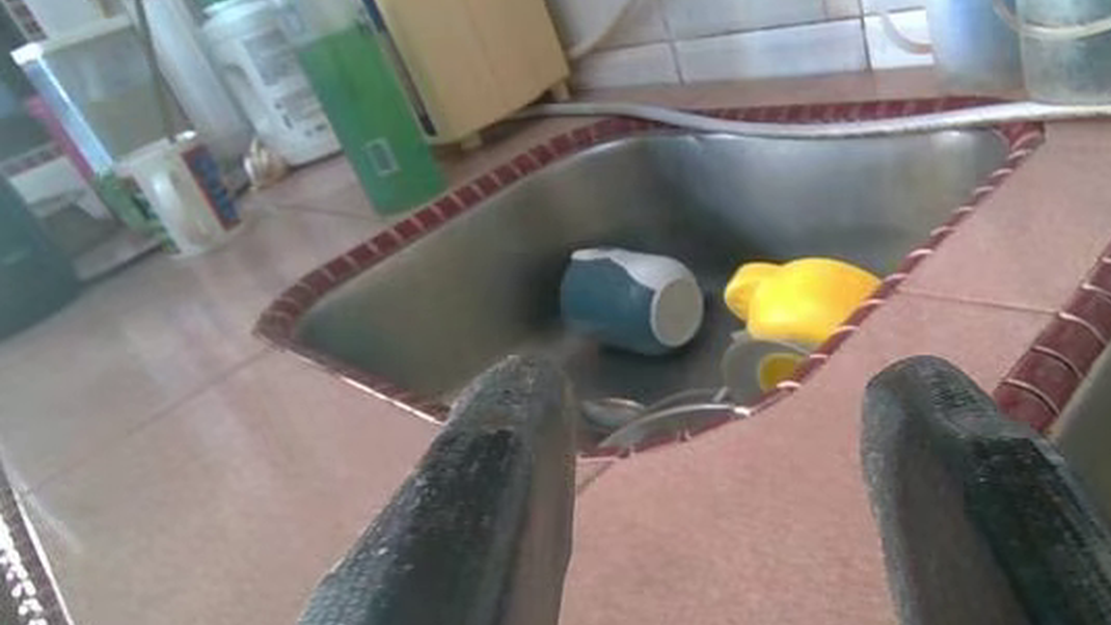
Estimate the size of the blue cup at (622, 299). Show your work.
Actual size ≈ 11.3 cm
Edges: (562, 290), (703, 313)
Apparent size = √((703 − 562)² + (313 − 290)²) = 143 px
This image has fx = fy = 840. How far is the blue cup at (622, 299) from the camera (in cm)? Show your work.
Depth = focal length × actual size / apparent size = 840 × 11.3 / 143 = 66.4 cm
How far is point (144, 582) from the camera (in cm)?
30.9
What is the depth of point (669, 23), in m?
0.70
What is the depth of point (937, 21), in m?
0.48
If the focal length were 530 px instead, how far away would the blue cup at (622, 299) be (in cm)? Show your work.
Depth = focal length × actual size / apparent size = 530 × 11.3 / 143 = 41.9 cm
